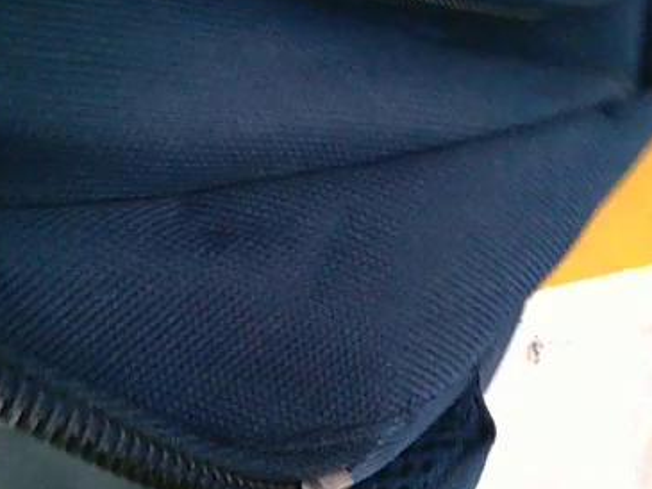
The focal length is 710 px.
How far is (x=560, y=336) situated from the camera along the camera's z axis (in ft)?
0.924

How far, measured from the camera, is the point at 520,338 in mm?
279

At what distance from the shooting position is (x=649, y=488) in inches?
11.11

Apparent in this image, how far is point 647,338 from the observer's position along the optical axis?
28.9 centimetres

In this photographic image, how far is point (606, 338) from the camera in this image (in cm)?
28.5

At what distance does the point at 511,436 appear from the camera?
0.273 meters

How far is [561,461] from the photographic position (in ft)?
0.906

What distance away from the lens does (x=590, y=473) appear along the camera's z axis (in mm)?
278

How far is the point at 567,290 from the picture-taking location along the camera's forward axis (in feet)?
0.932
